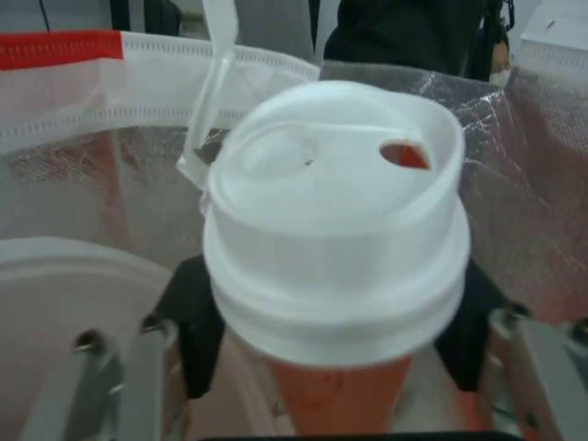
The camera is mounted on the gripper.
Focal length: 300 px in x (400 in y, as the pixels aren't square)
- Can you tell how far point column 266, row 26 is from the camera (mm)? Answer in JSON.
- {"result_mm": 1470}
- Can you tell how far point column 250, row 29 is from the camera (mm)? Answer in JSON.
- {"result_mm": 1570}
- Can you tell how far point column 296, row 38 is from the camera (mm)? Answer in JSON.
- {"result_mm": 1362}
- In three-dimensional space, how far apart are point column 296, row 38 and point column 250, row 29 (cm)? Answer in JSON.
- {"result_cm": 34.9}
